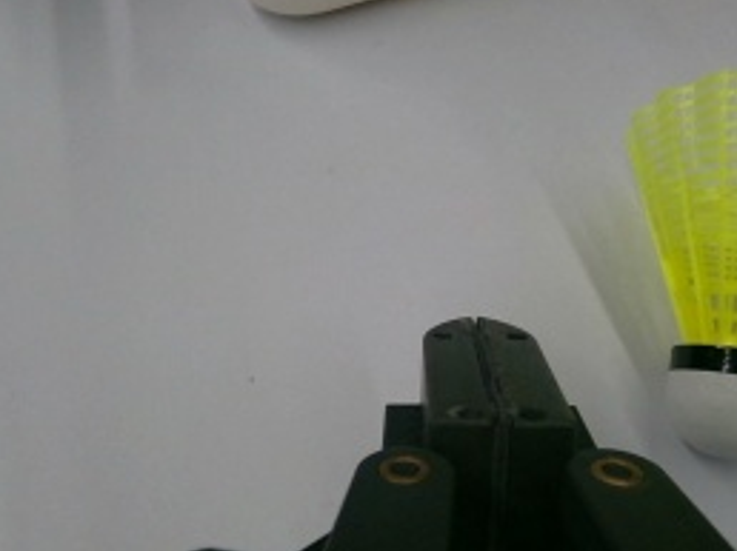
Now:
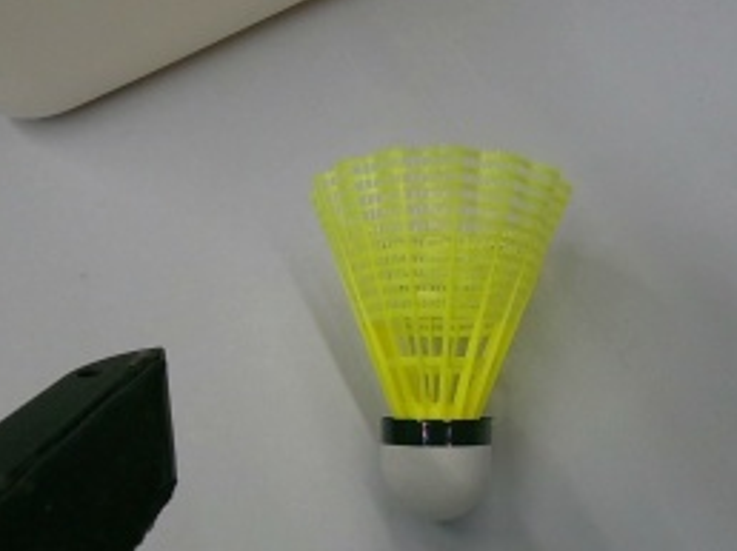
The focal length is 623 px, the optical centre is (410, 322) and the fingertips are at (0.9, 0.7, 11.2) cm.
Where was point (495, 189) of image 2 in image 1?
out of view
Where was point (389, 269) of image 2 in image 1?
out of view
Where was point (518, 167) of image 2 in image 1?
out of view
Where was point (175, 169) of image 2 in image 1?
[428, 84]
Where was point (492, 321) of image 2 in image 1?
out of view
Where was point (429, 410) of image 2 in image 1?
out of view
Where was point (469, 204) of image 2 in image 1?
out of view
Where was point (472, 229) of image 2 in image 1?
out of view
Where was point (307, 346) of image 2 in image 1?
[567, 273]
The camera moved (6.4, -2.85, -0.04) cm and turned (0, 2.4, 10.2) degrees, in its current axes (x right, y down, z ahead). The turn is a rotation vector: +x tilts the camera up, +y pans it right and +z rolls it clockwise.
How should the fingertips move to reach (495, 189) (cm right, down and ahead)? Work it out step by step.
Same point in image 1: out of view, so can't triangulate
Depth by eye ≈ 12.9 cm
Right of the camera = (x - centre x) × depth / focal length = (495 - 410) × 12.9 / 623 = 1.8 cm
Down from the camera = (y - centre y) × depth / focal length = (189 - 322) × 12.9 / 623 = -2.8 cm
From the fingertips = (right, down, depth) - fingertips = (1.8, -2.8, 12.9) - (0.9, 0.7, 11.2) = (0.9, -3.5, 1.7) cm
Between the fingers? no
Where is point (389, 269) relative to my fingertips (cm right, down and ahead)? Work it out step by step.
Same point in image 1: out of view, so can't triangulate
Depth by eye ≈ 13.6 cm
Right of the camera = (x - centre x) × depth / focal length = (389 - 410) × 13.6 / 623 = -0.5 cm
Down from the camera = (y - centre y) × depth / focal length = (269 - 322) × 13.6 / 623 = -1.2 cm
From the fingertips = (right, down, depth) - fingertips = (-0.5, -1.2, 13.6) - (0.9, 0.7, 11.2) = (-1.4, -1.9, 2.4) cm
Between the fingers? no
